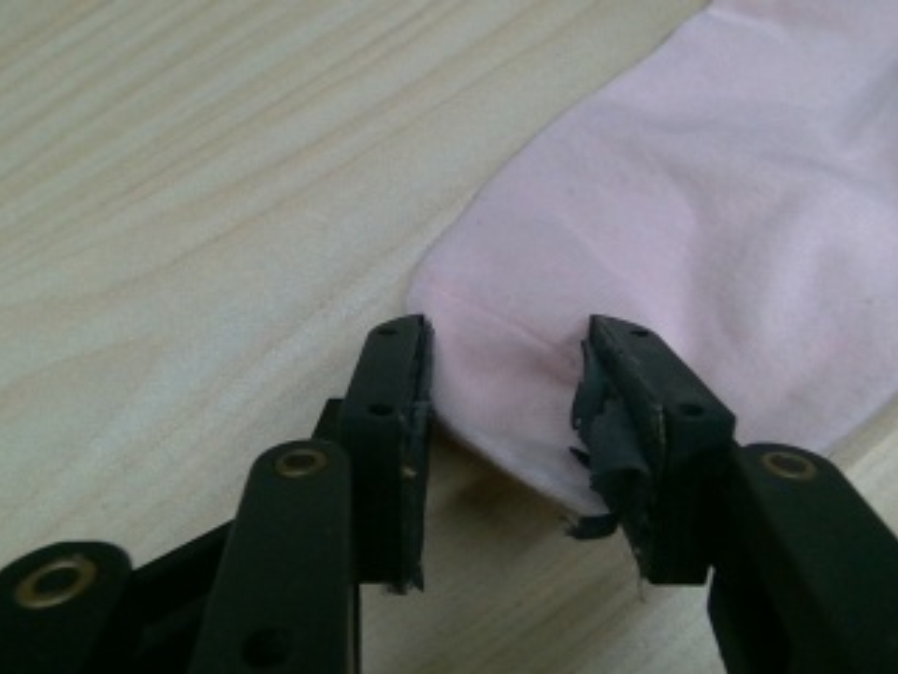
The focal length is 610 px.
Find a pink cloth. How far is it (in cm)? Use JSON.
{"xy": [775, 203], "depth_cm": 11.9}
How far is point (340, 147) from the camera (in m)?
0.131
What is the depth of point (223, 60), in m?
0.138
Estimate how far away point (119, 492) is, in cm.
11.2
